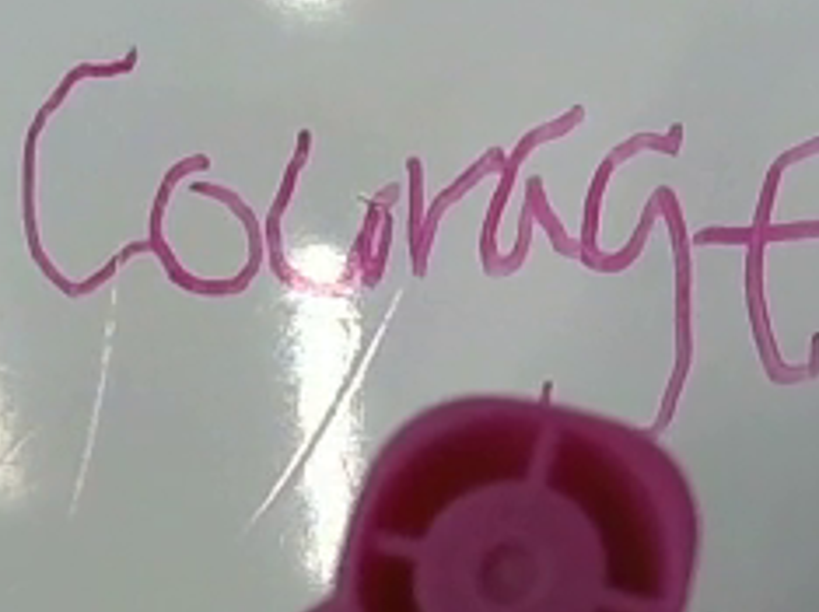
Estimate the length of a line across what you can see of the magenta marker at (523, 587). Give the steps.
Actual span ≈ 1.6 cm
Edge pixels: (336, 573), (685, 600)
Span in pixels = √((685 − 336)² + (600 − 573)²) = 350 px
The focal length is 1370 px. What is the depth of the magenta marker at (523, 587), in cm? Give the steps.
Distance = focal length × actual span / span in pixels = 1370 × 1.6 / 350 = 6.3 cm
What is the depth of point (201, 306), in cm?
21.7
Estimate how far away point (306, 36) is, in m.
0.202
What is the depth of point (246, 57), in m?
0.206
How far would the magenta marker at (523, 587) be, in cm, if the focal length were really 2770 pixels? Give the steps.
Distance = focal length × actual span / span in pixels = 2770 × 1.6 / 350 = 12.7 cm
